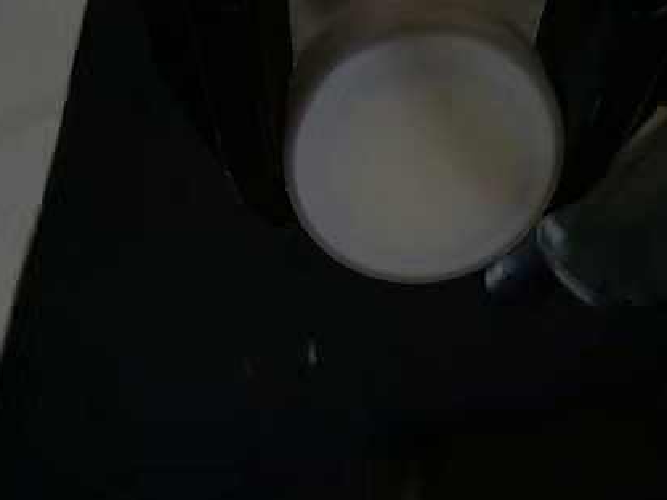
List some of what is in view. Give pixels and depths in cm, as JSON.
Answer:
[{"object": "round white lid", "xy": [424, 154], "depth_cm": 8.5}]

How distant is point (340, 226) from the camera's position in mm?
90

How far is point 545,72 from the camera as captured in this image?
0.083 meters

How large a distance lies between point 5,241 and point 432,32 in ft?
2.510

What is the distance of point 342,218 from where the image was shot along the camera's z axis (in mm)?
89

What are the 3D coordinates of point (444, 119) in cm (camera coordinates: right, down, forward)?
(1.4, -1.6, 8.2)

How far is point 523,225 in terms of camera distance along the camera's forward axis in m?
0.090

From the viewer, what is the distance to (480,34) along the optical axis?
3.12 inches

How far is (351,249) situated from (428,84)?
0.082 ft

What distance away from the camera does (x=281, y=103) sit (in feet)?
0.265

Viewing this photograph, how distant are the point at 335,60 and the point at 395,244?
2.6 cm

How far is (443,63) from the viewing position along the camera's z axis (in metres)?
0.080

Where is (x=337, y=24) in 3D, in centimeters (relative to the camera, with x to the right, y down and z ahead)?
(0.1, -2.9, 8.6)

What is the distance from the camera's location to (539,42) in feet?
0.286
